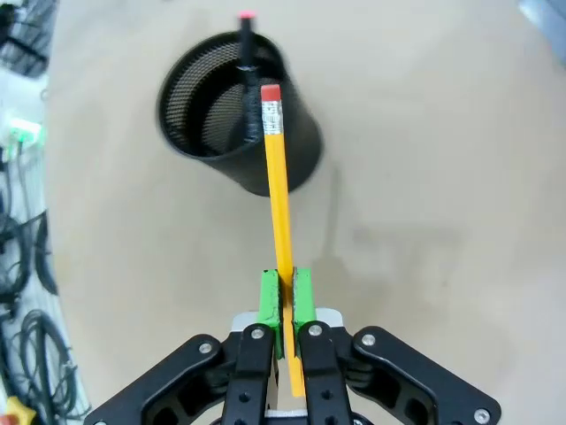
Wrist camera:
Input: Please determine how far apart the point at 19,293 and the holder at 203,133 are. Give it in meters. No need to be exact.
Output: 0.63m
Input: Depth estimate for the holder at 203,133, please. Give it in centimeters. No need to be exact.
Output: 22cm
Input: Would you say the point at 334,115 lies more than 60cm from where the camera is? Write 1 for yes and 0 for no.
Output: 0
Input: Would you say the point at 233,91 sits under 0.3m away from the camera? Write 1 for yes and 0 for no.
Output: 1
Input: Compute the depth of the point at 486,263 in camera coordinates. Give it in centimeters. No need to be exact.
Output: 20cm
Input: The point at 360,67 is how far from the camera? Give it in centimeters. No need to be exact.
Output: 24cm
